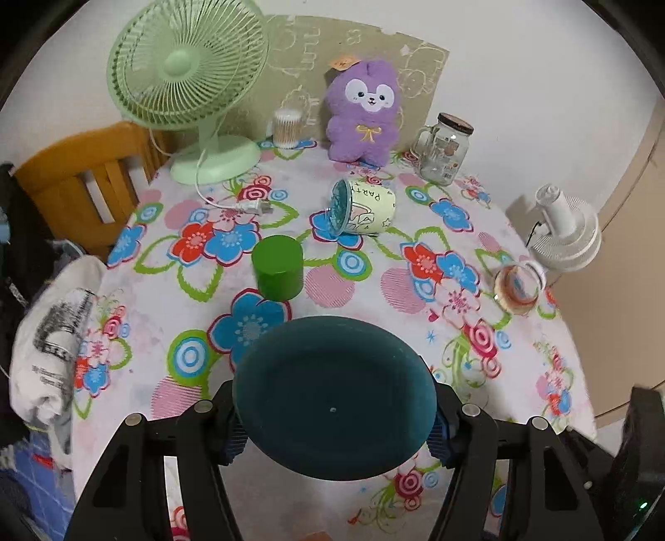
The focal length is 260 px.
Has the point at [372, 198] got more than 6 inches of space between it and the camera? yes
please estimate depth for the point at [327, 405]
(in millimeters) 77 millimeters
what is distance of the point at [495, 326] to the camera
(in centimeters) 28 centimeters
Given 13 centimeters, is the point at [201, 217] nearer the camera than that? no
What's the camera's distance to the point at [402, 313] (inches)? 11 inches
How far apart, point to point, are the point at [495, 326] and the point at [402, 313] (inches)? 5 inches
